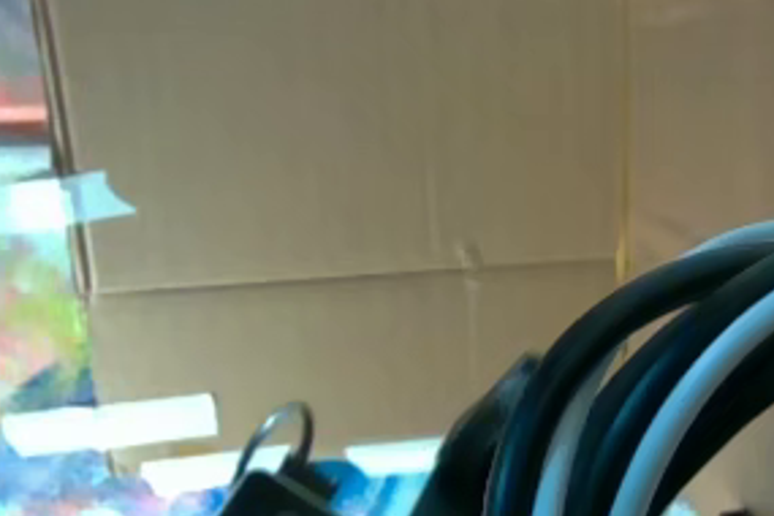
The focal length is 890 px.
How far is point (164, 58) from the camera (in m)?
0.895
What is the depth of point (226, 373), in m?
0.984
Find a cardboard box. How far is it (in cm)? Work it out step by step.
Pixel: (329, 14)
Edge pixels: (60, 139), (622, 120)
Size in the image = √((622 - 60)² + (139 - 120)²) = 562 px
True size ≈ 59.1 cm
Distance from the camera = focal length × true size / size in the image = 890 × 59.1 / 562 = 93.6 cm
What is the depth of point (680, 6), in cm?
76.9
